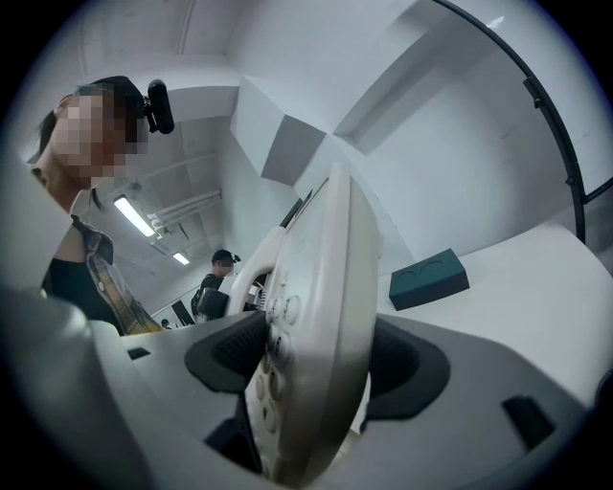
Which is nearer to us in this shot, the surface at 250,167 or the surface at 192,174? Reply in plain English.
Between the surface at 250,167 and the surface at 192,174, the lens is nearest to the surface at 250,167.

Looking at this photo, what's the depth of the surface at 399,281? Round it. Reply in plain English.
The distance from the camera to the surface at 399,281 is 44 cm.

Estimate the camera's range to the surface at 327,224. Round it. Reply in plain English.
The surface at 327,224 lies at roughly 7 cm from the camera.

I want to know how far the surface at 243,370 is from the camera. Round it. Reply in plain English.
The photo places the surface at 243,370 at a depth of 6 cm.

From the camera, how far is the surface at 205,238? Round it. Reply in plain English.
The surface at 205,238 has a depth from the camera of 383 cm.

